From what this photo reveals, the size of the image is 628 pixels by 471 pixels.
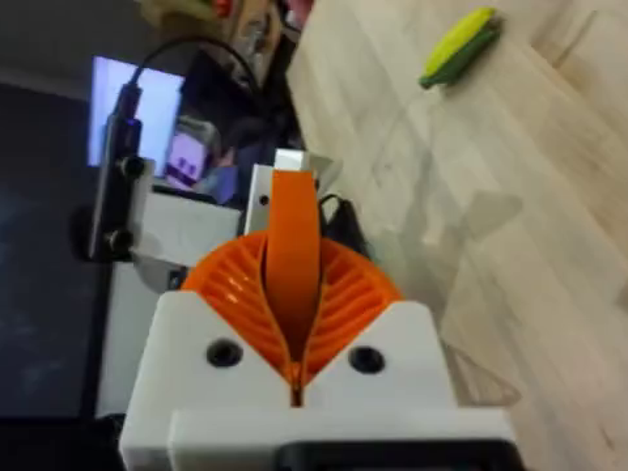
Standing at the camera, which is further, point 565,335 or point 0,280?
point 0,280

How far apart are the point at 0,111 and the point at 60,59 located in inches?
16.55

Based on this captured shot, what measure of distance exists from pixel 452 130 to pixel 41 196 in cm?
232.4

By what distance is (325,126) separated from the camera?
75.7 centimetres

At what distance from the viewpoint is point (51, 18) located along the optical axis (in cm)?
234.3

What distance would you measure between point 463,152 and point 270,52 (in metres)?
1.05

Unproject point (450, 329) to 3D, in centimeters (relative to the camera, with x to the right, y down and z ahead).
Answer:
(12.2, 8.4, 43.9)

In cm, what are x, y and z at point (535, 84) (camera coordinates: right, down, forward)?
(17.5, -12.0, 38.8)

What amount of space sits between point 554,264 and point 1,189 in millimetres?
2502

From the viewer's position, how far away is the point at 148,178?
39.1 cm

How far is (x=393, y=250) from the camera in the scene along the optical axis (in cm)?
53.9

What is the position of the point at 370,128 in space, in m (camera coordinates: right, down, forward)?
(0.072, -0.137, 0.618)

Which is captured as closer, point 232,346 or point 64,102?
point 232,346

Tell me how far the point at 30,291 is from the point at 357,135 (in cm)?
193.7

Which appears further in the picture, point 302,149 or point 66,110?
point 66,110

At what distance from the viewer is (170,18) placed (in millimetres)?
2231

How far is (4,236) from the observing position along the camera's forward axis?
2.10 meters

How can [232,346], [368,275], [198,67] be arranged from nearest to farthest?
1. [232,346]
2. [368,275]
3. [198,67]

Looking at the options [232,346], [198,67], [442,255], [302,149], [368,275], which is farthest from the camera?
[198,67]

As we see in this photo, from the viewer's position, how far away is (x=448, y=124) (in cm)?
47.9

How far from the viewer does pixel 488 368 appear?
15.51 inches

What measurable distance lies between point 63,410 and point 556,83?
6.904 ft

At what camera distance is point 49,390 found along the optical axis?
6.220ft
